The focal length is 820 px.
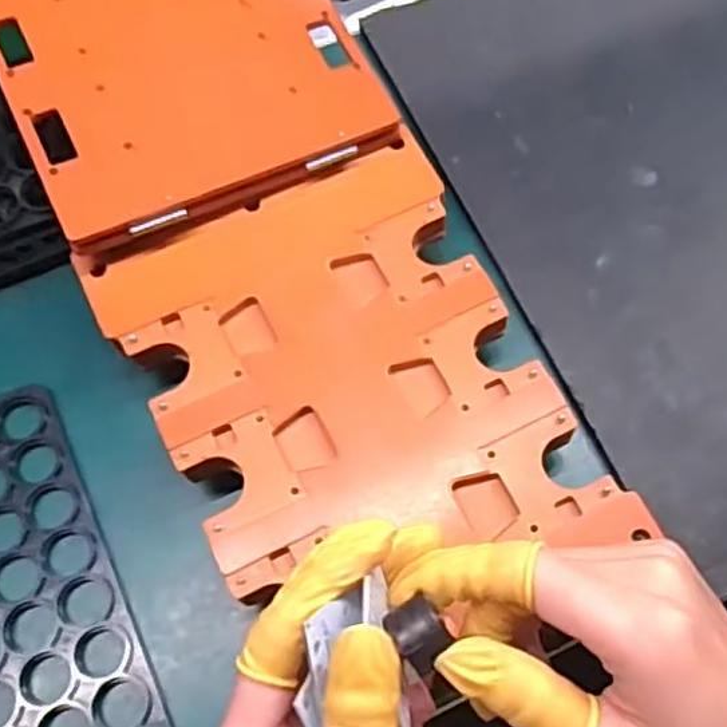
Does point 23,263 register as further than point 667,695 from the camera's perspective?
Yes

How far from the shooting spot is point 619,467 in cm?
36.0

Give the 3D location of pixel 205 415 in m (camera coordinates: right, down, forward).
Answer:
(-0.066, 0.023, 0.359)

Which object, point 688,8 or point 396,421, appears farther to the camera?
point 688,8

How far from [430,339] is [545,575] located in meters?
0.159

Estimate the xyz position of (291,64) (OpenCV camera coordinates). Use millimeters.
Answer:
(-33, -142, 411)

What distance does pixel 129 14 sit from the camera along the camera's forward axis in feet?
1.400

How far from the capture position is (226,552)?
332 mm

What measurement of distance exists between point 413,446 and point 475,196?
0.494 ft

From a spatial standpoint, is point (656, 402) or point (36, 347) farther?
point (36, 347)

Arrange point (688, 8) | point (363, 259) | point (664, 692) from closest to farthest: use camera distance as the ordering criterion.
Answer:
point (664, 692) < point (363, 259) < point (688, 8)

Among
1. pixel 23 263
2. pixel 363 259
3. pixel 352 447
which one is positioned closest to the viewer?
pixel 352 447

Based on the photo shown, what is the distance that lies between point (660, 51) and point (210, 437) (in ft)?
1.073

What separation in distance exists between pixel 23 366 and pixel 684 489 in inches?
12.39

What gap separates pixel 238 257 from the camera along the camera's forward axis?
1.277ft

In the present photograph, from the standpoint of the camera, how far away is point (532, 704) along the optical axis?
0.221 metres

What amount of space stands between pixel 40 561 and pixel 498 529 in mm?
200

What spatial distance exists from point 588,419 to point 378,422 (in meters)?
0.100

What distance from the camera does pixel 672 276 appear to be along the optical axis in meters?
0.401

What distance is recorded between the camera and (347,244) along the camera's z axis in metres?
0.387

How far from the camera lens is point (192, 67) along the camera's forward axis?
0.413 m

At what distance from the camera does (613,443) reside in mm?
364

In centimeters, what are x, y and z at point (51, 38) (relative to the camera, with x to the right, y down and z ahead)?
(-14.6, -15.2, 41.9)
